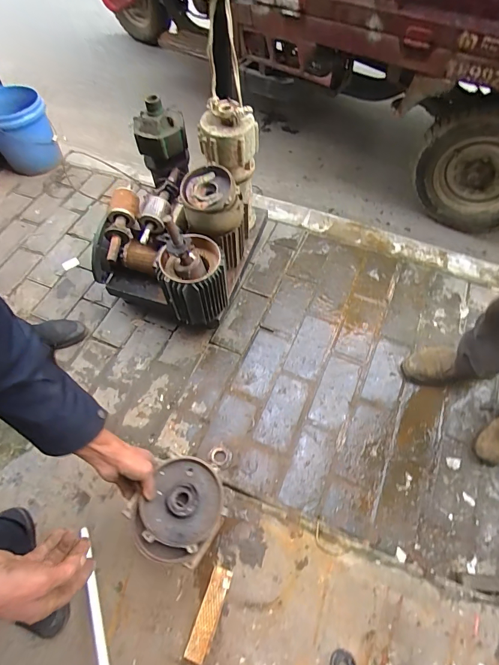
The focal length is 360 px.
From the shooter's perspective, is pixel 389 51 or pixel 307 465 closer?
pixel 307 465

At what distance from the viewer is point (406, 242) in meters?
1.481

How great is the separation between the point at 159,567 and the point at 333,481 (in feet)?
1.583

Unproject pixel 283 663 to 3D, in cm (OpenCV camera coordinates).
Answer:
(6.6, 64.1, 70.4)

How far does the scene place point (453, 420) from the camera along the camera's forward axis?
109.1 centimetres

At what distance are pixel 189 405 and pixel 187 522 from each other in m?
0.474

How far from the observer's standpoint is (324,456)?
1028 millimetres

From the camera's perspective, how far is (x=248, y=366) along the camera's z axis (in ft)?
3.897

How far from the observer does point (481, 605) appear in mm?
751

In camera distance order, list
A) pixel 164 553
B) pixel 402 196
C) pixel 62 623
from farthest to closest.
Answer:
pixel 402 196, pixel 62 623, pixel 164 553

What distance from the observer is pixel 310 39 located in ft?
5.227

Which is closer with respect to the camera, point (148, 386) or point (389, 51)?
point (148, 386)

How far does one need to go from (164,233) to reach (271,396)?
1.960 ft

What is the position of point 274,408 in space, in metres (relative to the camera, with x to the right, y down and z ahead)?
(0.076, 0.231, 1.108)

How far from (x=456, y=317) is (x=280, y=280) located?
63.8cm

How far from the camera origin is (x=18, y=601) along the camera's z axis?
0.388 meters

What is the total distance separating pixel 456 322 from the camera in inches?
50.31

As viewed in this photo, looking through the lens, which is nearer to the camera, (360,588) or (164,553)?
(164,553)

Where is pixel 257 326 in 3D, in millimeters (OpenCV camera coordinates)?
(28, -22, 1269)

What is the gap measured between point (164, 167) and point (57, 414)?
980mm

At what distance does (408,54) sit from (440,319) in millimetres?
991

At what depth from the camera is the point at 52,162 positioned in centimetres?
183.7

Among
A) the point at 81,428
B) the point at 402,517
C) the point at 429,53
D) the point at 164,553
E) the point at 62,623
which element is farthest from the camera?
the point at 429,53
